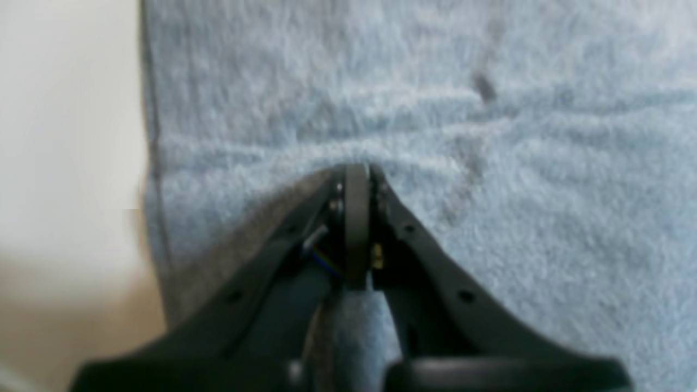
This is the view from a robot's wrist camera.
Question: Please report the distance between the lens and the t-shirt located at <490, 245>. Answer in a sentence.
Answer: The z-distance from the camera to the t-shirt located at <490, 245> is 5.5 in.

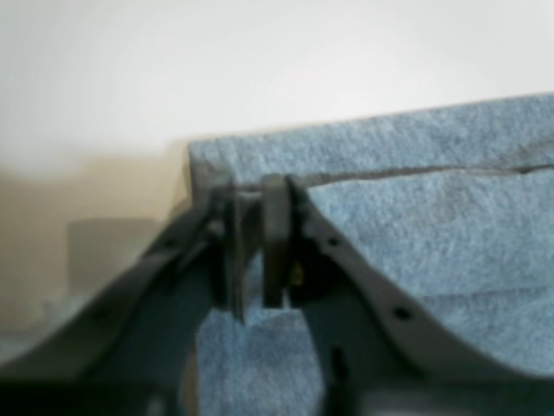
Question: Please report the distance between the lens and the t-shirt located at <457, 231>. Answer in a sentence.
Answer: The z-distance from the camera to the t-shirt located at <457, 231> is 6.0 in.

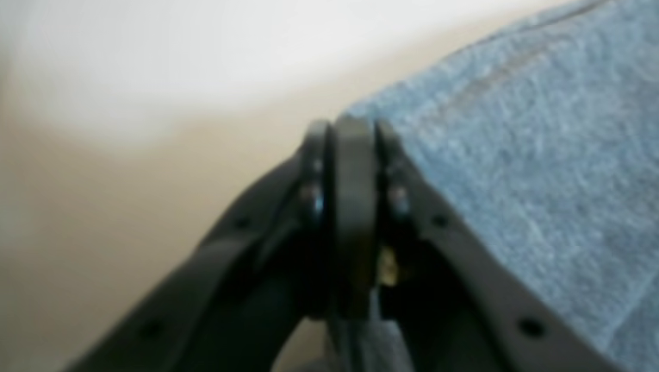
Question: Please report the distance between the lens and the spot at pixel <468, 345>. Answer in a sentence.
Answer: The z-distance from the camera to the spot at pixel <468, 345> is 2.7 in.

